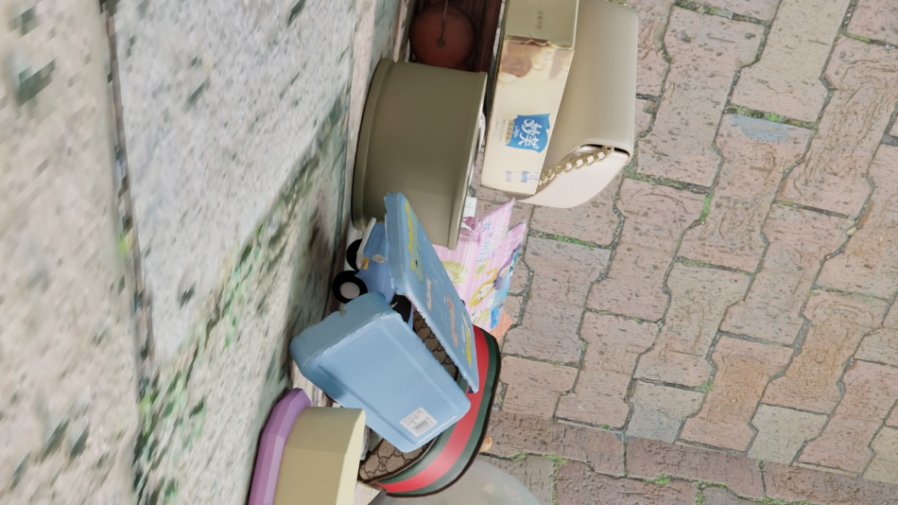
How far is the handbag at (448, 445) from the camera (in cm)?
69.8
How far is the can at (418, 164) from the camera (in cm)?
62.0
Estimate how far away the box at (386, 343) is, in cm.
53.5
